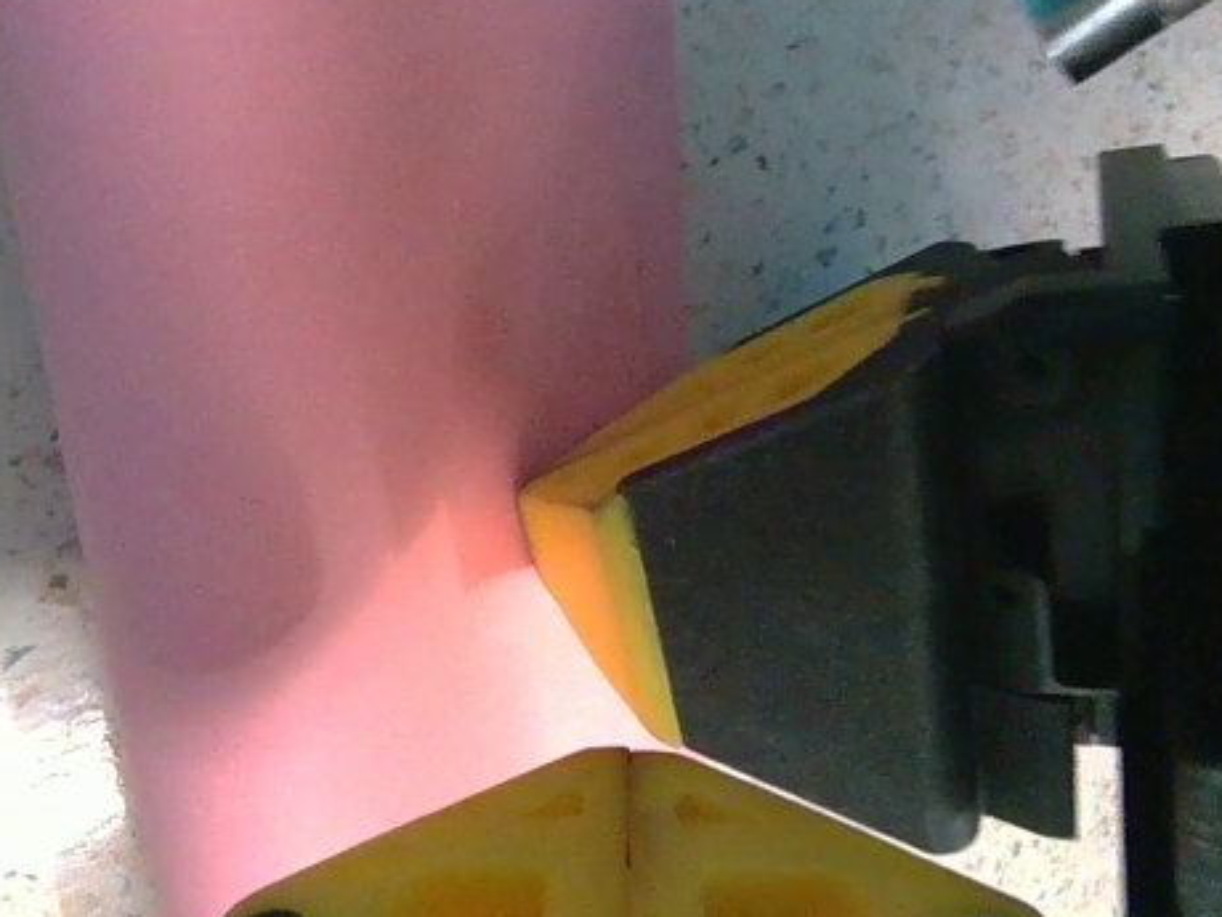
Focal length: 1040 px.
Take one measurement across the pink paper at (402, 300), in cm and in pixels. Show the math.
Actual size ≈ 8.7 cm
Endpoints: (48, 369), (677, 247)
Size in pixels = √((677 - 48)² + (369 - 247)²) = 641 px
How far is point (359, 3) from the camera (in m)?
0.125
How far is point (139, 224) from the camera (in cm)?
11.7
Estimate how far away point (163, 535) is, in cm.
12.5
